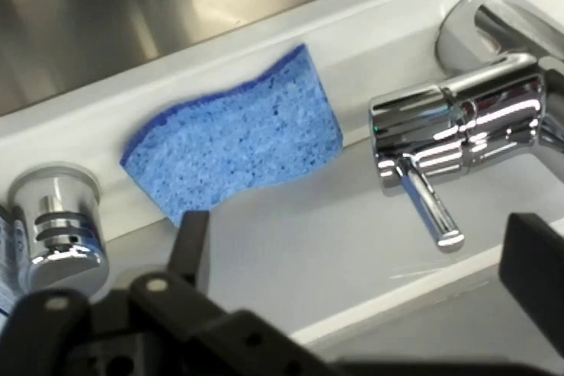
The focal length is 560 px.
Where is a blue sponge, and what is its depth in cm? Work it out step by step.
Location: (238, 134)
Edges: (140, 188), (327, 97)
Size in pixels = sqrt((327 - 140)^2 + (188 - 97)^2) = 208 px
Physical size: about 10.7 cm
Distance = focal length * physical size / size in pixels = 560 * 10.7 / 208 = 28.8 cm
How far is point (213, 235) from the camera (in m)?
0.317
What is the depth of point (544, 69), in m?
0.260
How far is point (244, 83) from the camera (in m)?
0.287
